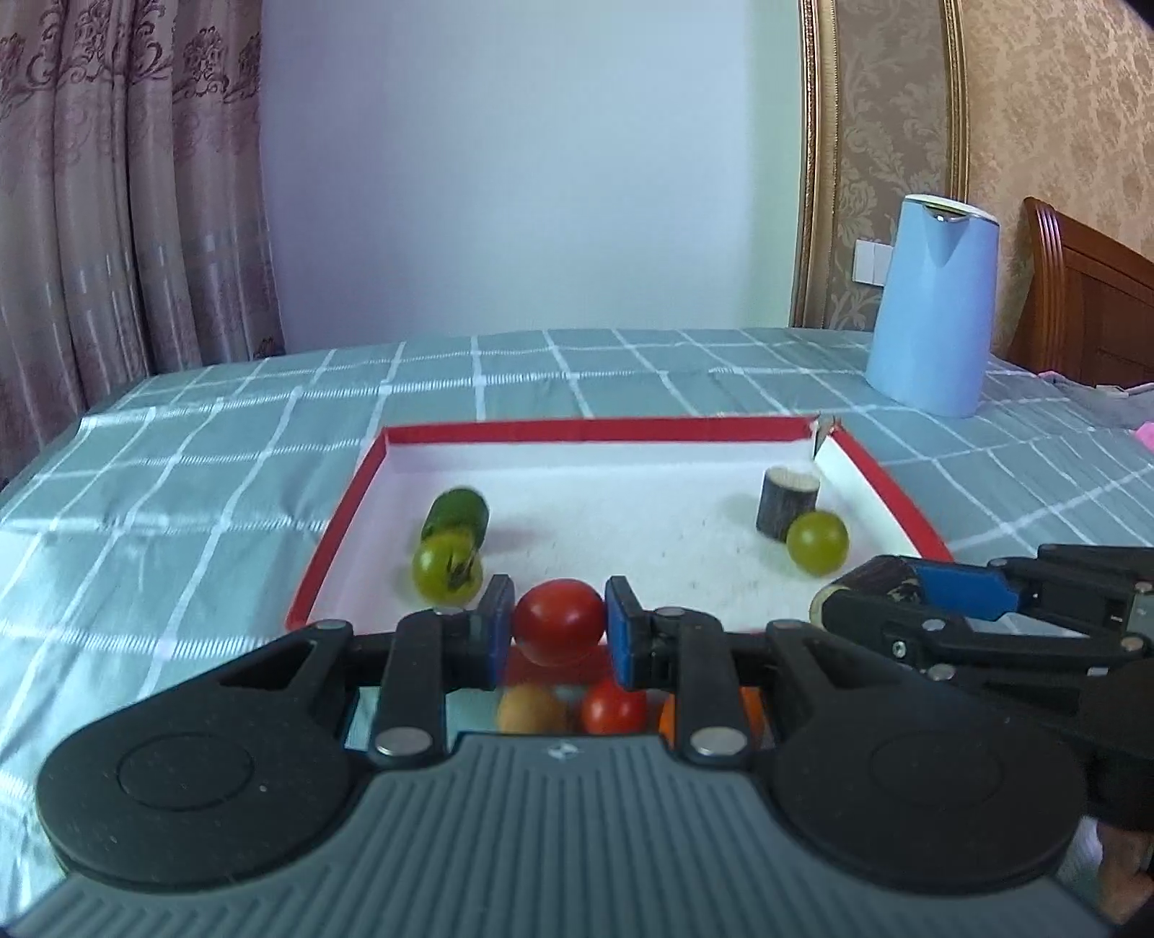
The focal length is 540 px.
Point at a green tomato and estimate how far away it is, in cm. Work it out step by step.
Pixel: (446, 561)
Endpoints: (413, 577), (480, 561)
Size in the image = √((480 - 413)² + (577 - 561)²) = 69 px
True size ≈ 3.2 cm
Distance = focal length · true size / size in the image = 540 · 3.2 / 69 = 25.0 cm
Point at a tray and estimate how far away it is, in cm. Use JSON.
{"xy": [655, 503], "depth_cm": 32.9}
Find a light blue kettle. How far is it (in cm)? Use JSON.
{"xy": [935, 317], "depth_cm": 45.2}
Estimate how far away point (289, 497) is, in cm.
33.0
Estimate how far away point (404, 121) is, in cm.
97.7
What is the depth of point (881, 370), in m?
0.53
